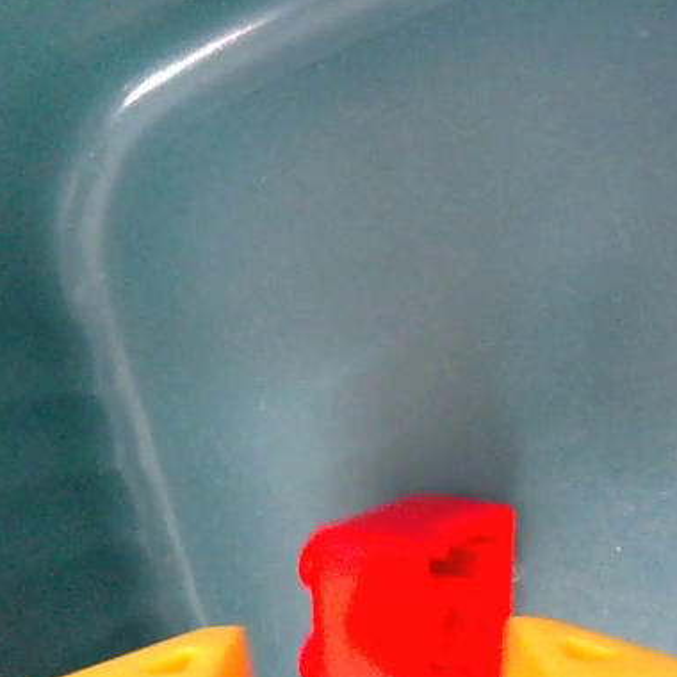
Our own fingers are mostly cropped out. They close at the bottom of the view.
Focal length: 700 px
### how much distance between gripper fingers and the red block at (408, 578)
0.011 m from the fingertips.

